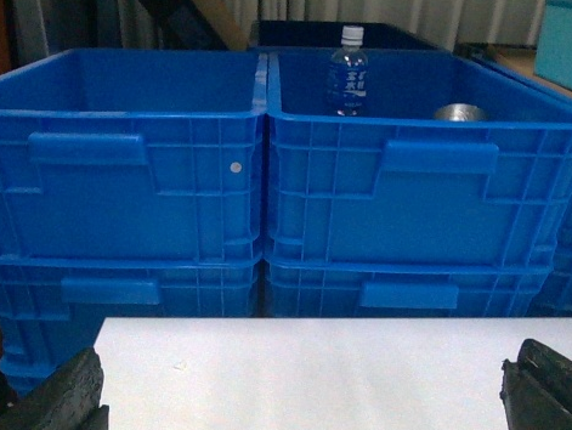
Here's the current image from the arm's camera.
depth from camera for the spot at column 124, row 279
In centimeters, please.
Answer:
About 50.5 cm.
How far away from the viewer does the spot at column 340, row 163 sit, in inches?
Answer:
About 18.5 in.
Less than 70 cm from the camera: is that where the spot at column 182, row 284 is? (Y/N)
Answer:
Y.
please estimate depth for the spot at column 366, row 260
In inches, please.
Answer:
About 20.5 in.
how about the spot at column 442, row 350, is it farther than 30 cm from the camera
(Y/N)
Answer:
Y.
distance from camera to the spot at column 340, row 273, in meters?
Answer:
About 0.524 m.
